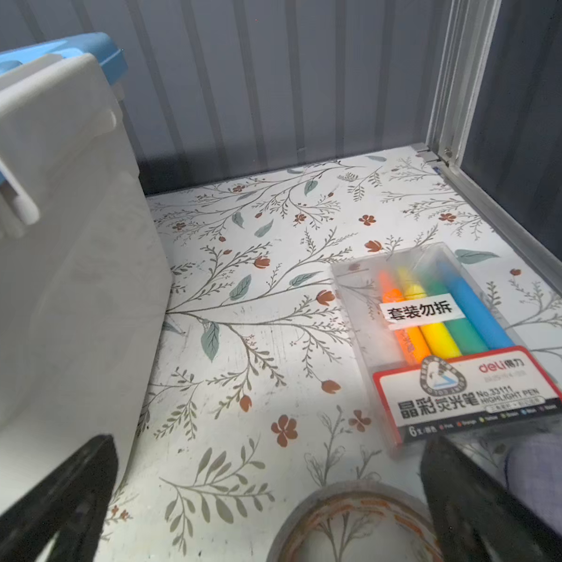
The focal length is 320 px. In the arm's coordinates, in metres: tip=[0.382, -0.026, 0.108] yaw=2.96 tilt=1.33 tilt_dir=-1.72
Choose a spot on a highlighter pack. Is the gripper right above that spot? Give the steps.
Highlighter pack: at (448, 335)
Spot straight below the gripper: (287, 522)
Offset right in the picture ≈ 0.108 m
Offset up in the picture ≈ 0.088 m
Picture right, in the arm's axes = (cos(yaw), sin(yaw)) = (cos(2.96), sin(2.96)) = (-0.984, 0.181)
Picture up, in the arm's axes = (-sin(yaw), cos(yaw)) = (-0.181, -0.984)
Move = offset right · picture right + offset up · picture up = 0.108 · (-0.984, 0.181) + 0.088 · (-0.181, -0.984) = (-0.122, -0.067) m
Goal = tip + move = (0.382, -0.026) + (-0.122, -0.067) = (0.260, -0.093) m
Distance to move = √((-0.122)² + (-0.067)²) = 0.139 m
Lined up (within 0.02 m)? 0.139 ≥ 0.02, so no
